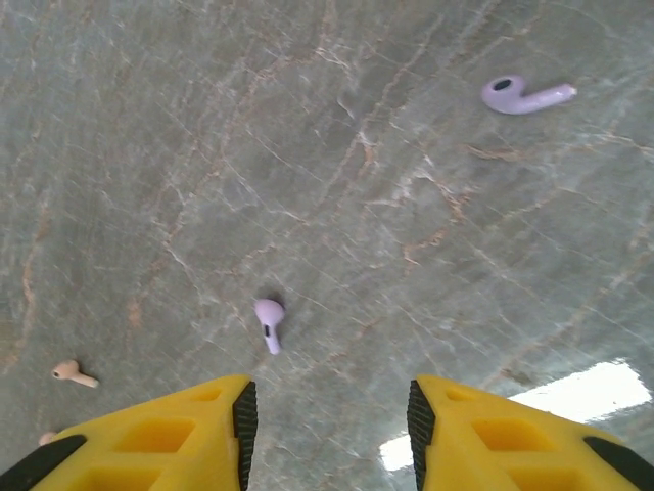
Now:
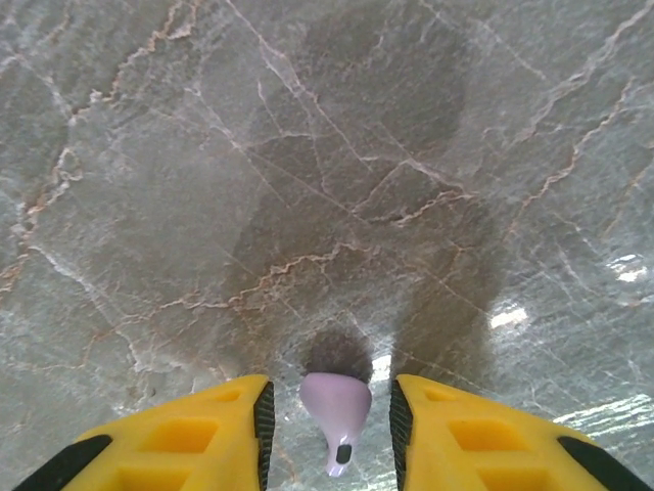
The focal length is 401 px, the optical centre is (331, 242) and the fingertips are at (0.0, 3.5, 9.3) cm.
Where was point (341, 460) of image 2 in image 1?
[266, 334]
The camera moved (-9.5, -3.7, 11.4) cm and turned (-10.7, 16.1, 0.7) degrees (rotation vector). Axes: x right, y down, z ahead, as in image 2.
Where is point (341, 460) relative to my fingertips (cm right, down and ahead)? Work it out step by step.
Match in image 1: (266, 334)
Lens distortion: small
Without the rotation = (266, 334) rotated by (10.7, -16.1, -0.7) degrees = (145, 263)
Parallax in y = 263 - 460 = -197 px
Pixels from centre = 263 - 242 = 21 px
Depth = (focal length × move down - pixels from centre × move ahead) / parallax = (401 × (-3.7) - 21 × 11.4) / (-197) = (-1483.7 - 239.4) / (-197) = -1723.1 / (-197) = 8.7 cm
Right of the camera = (x - centre x) × depth / focal length = (341 - 331) × 8.7 / 401 = 0.2 cm
Down from the camera = (y - centre y) × depth / focal length = (460 - 242) × 8.7 / 401 = 4.7 cm
Offset = (right, down, depth) - fingertips = (0.2, 4.7, 8.7) - (0.0, 3.5, 9.3) = (0.2, 1.2, -0.6) cm
Between the fingers? yes
